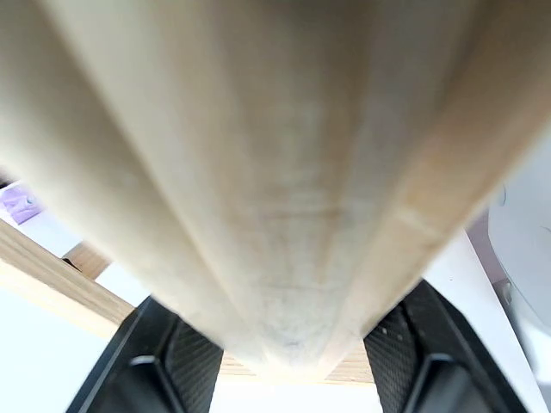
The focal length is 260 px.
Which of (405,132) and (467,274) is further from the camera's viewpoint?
(467,274)

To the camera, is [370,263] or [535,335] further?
[535,335]

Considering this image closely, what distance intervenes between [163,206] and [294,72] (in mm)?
39

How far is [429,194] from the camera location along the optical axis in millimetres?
54

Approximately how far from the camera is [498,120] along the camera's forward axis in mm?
49

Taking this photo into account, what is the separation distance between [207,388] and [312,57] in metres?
0.08

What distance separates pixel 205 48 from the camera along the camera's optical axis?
5.3 centimetres

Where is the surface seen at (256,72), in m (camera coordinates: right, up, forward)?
(-0.006, 0.031, 0.053)

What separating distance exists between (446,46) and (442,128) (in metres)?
0.02

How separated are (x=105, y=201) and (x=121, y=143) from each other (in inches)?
0.53

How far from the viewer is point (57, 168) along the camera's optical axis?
57 mm

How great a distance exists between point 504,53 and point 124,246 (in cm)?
9.1

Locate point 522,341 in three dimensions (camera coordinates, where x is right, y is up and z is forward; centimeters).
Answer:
(20.9, -10.3, 22.7)

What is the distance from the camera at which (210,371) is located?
7.1 cm

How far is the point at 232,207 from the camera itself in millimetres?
55

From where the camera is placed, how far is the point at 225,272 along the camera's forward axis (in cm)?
5.9

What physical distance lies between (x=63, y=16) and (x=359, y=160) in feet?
0.23

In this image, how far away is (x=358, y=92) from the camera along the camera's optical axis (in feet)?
0.17

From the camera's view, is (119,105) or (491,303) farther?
(491,303)

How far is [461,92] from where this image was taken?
2.03 inches

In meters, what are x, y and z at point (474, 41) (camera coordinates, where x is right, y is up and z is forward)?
(0.038, 0.036, 0.051)
